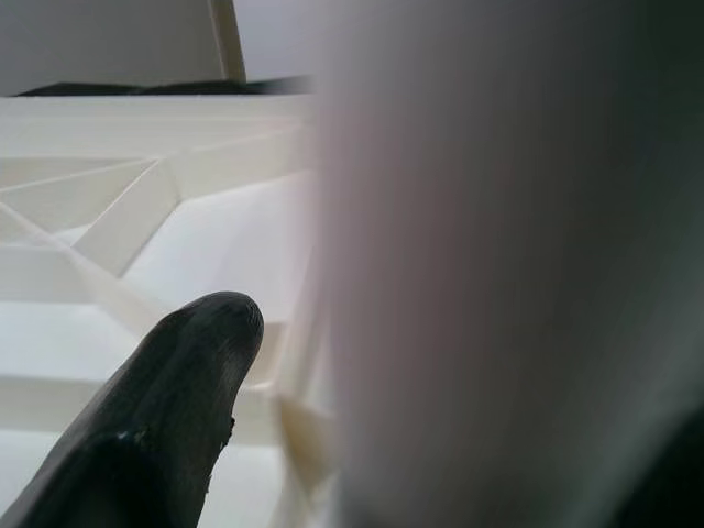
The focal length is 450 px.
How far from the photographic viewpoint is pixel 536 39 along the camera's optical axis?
6.3 centimetres

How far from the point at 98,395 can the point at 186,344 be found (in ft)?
0.11

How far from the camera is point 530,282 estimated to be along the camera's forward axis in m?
0.07

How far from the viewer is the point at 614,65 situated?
0.06 m

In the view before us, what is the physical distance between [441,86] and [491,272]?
34 mm

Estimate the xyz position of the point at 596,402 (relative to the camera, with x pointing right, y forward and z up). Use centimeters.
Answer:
(5.4, 9.7, -3.2)

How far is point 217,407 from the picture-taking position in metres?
0.07

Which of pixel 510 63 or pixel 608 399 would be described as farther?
pixel 608 399

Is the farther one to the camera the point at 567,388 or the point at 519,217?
the point at 567,388

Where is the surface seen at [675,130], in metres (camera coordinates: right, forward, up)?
(0.050, 0.068, 0.020)

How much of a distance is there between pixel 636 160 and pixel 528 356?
0.148ft

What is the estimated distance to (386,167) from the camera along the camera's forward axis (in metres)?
0.10

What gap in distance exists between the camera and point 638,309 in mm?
74

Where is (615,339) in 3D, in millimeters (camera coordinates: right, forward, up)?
(47, 79, -14)

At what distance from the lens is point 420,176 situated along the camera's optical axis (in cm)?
8.7

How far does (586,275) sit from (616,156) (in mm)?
18

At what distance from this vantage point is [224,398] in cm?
7.6

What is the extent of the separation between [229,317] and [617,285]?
0.221ft

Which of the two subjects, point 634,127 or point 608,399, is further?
point 608,399

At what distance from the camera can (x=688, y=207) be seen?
76 mm
